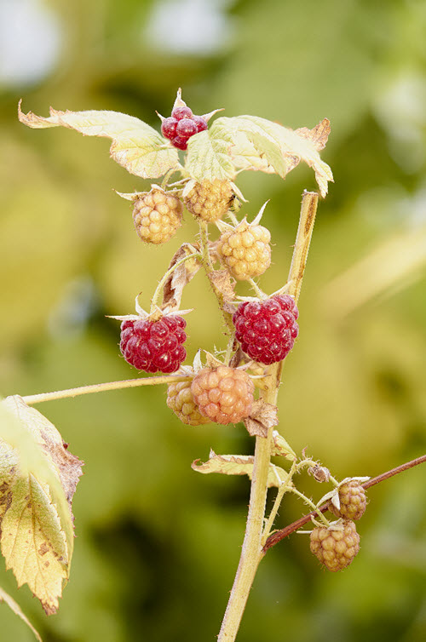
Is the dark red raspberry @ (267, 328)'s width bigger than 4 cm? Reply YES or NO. NO
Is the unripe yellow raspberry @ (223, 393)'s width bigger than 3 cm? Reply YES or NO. NO
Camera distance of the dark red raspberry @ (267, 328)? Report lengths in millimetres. 261
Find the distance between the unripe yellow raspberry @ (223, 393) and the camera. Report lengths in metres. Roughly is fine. 0.27
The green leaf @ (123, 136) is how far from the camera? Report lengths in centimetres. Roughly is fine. 27
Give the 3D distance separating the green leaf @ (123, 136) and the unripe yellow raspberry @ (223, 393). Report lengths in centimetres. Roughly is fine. 7
